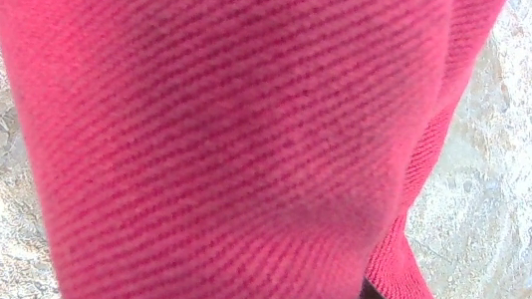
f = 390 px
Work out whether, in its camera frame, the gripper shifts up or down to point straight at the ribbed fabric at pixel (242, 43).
up
